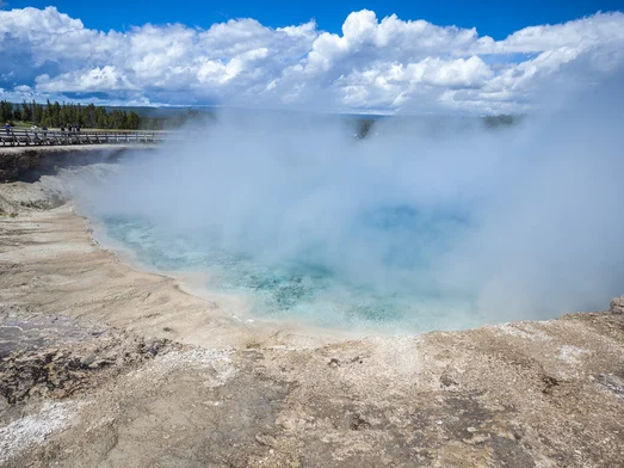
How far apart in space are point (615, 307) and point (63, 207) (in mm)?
21281

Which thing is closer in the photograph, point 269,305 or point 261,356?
point 261,356

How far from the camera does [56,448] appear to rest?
189 inches

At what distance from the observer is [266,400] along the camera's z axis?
5774 mm

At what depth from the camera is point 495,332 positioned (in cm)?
749

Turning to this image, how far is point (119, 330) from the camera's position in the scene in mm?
8294

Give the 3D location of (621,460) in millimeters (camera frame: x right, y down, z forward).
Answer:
(3423, 2505, 4600)

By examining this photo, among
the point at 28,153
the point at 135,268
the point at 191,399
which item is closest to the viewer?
the point at 191,399

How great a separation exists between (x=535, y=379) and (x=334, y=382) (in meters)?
2.95

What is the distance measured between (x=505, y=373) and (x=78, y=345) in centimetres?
704

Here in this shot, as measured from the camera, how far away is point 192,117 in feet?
123

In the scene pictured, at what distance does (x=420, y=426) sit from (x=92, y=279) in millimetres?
9864

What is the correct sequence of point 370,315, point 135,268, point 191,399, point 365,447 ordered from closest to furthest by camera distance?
point 365,447 → point 191,399 → point 370,315 → point 135,268

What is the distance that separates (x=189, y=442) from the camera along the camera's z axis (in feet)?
16.1

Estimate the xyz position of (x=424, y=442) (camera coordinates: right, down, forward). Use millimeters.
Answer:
(1326, 2461, 4930)

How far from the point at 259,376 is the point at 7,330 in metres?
4.94

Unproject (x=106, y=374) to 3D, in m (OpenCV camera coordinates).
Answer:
(-3.11, 2.13, 6.38)

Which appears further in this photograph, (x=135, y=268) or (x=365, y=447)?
(x=135, y=268)

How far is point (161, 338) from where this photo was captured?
324 inches

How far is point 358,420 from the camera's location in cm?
535

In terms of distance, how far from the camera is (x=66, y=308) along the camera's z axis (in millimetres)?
9806

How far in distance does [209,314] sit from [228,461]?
18.5 feet
